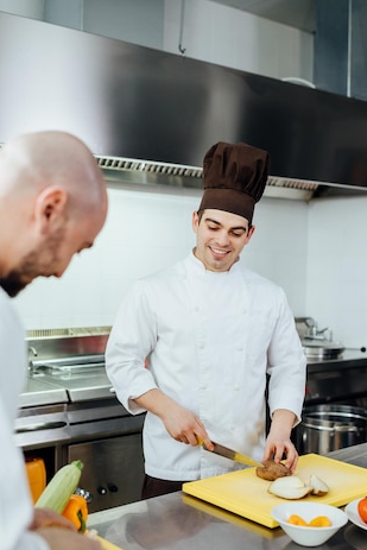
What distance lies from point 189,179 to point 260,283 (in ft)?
5.39

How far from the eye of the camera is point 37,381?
324 cm

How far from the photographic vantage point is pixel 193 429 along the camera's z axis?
2051 millimetres

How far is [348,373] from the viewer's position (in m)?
4.12

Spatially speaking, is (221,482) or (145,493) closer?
(221,482)

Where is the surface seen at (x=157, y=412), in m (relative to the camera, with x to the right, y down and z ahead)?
(-0.08, 0.40, 2.14)

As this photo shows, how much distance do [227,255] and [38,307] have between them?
159 cm

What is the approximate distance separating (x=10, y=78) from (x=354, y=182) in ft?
6.77

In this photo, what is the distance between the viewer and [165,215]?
4192 millimetres

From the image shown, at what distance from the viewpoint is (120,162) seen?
11.7ft

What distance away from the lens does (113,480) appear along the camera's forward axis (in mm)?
3127

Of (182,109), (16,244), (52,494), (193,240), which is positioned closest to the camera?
(16,244)

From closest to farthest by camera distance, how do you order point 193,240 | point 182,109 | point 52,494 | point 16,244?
point 16,244 < point 52,494 < point 182,109 < point 193,240

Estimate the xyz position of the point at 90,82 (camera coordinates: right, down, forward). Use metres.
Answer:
(-0.39, -0.82, 3.17)

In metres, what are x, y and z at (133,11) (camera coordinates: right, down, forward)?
(-0.24, -1.26, 3.59)

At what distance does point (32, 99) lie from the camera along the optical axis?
3011 millimetres

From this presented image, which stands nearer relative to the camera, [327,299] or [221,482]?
[221,482]

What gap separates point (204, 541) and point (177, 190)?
2.87m

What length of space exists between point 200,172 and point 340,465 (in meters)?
2.14

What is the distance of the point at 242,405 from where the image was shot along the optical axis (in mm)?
2454

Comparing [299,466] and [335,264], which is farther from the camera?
[335,264]

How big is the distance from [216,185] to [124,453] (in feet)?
4.41

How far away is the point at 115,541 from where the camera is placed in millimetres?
1554
